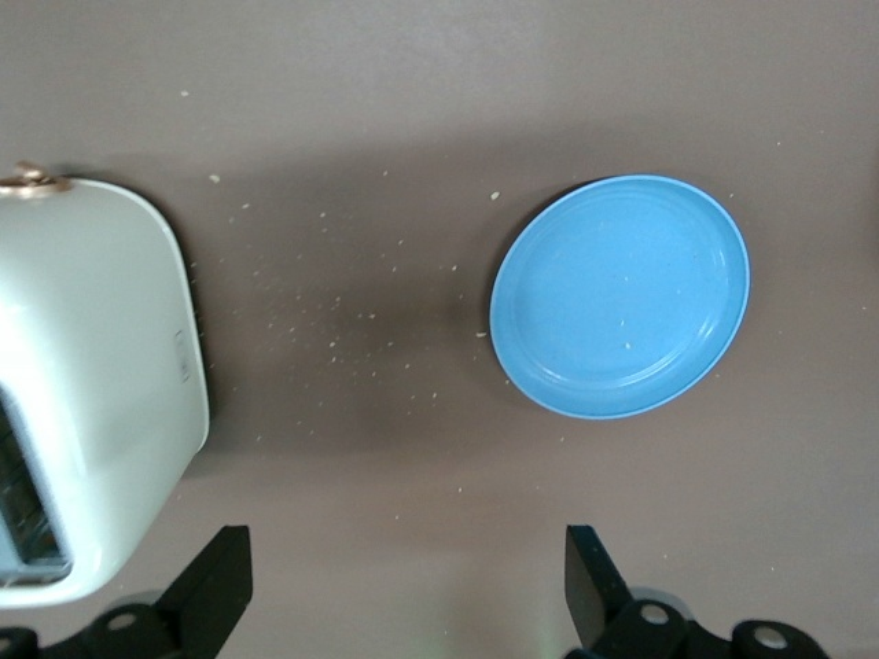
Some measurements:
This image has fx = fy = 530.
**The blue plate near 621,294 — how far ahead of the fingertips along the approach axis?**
Something like 10.3 inches.

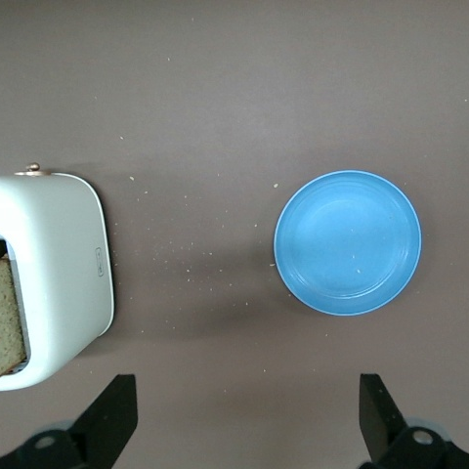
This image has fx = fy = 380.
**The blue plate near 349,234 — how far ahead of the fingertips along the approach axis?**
Something like 14.4 inches.

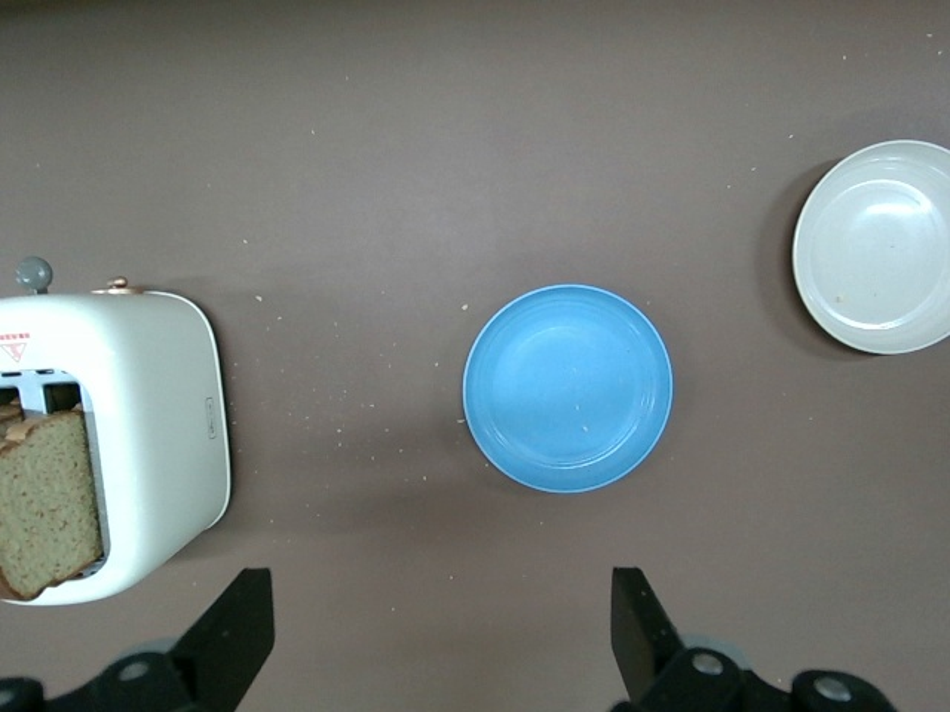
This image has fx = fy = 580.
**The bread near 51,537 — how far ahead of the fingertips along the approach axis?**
Something like 7.8 inches.

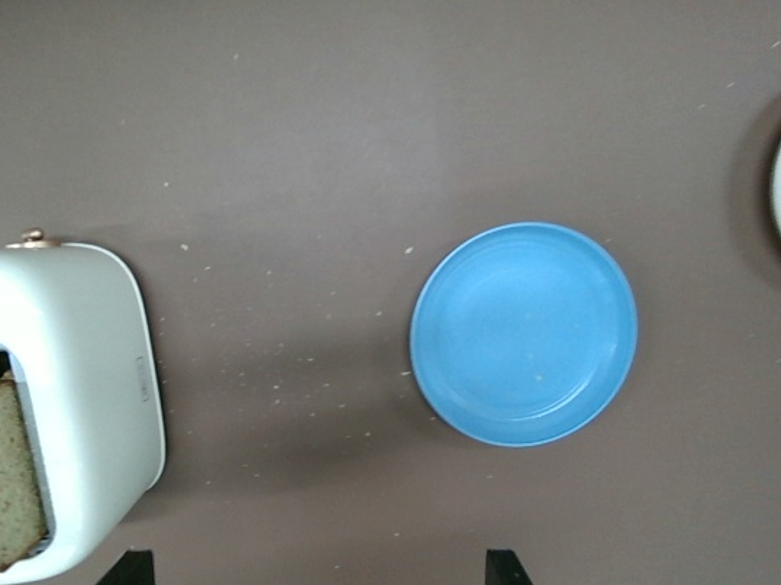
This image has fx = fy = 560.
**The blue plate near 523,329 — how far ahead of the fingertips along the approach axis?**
Something like 13.7 inches.

